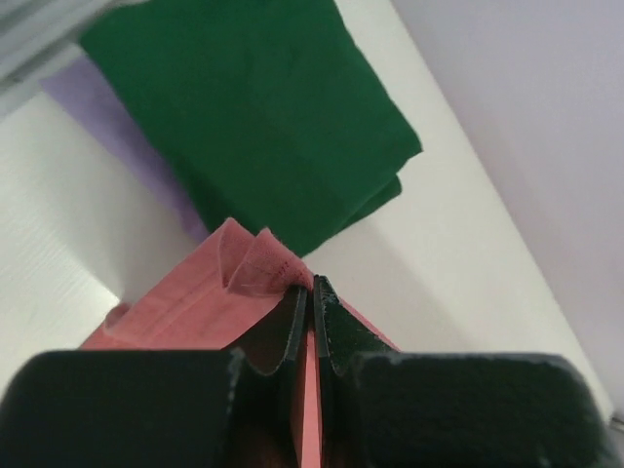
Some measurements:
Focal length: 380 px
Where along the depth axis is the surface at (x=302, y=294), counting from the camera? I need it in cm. I'd say 11.9 cm.
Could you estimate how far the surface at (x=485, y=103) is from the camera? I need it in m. Around 0.482 m.
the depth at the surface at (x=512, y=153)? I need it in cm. Somewhere near 51.5 cm.
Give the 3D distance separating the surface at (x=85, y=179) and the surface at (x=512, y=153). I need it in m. Roughly 0.504 m.
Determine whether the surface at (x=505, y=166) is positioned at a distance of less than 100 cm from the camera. Yes.
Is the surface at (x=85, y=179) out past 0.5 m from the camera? No.
